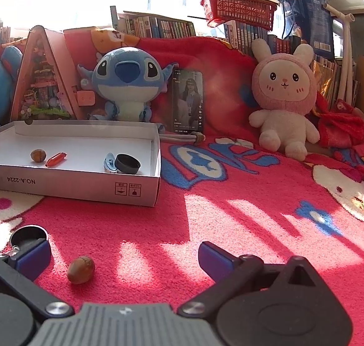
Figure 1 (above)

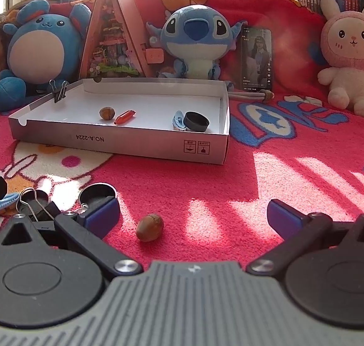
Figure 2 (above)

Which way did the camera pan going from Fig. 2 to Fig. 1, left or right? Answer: Right
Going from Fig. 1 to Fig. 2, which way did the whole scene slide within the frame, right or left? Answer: Right
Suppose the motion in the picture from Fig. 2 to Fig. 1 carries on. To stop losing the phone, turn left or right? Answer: Left
